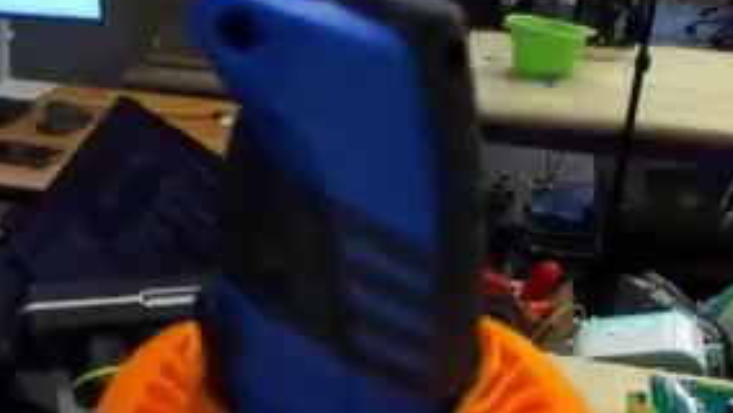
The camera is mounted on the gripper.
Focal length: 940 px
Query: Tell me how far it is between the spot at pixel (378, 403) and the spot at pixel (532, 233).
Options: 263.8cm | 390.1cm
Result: 263.8cm
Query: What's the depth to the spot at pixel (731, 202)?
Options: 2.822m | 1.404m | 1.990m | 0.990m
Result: 2.822m
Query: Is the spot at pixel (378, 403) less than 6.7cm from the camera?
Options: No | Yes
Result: No
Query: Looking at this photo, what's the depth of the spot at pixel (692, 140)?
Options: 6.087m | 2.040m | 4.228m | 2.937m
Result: 2.040m
